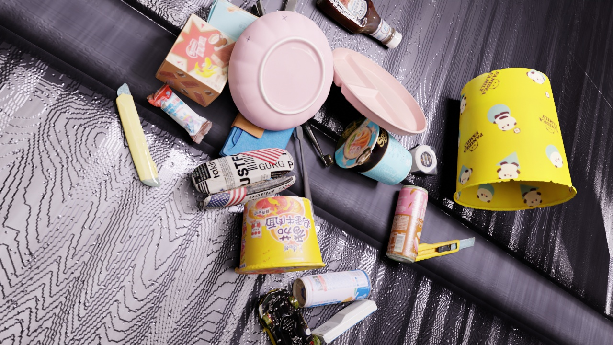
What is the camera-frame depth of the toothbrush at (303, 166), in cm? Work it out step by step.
Edges: (299, 126), (312, 215)
Physical span parallel to the image plane ≈ 16.5 cm
Span in the image = √((312 − 299)² + (215 − 126)²) = 90 px
Focal length ≈ 440 px
Distance = focal length × physical span / span in the image = 440 × 16.5 / 90 = 80.7 cm
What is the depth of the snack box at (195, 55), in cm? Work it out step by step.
Edges: (219, 30), (182, 93)
Physical span parallel to the image plane ≈ 11.7 cm
Span in the image = √((219 − 182)² + (93 − 30)²) = 73 px
Distance = focal length × physical span / span in the image = 440 × 11.7 / 73 = 70.5 cm
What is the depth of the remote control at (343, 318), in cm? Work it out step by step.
Edges: (319, 338), (372, 300)
Physical span parallel to the image plane ≈ 11.6 cm
Span in the image = √((372 − 319)² + (338 − 300)²) = 65 px
Distance = focal length × physical span / span in the image = 440 × 11.6 / 65 = 78.5 cm
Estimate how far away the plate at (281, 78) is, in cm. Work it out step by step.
Edges: (281, 10), (281, 130)
Physical span parallel to the image plane ≈ 19.3 cm
Span in the image = 130 − 10 = 120 px
Distance = focal length × physical span / span in the image = 440 × 19.3 / 120 = 70.8 cm
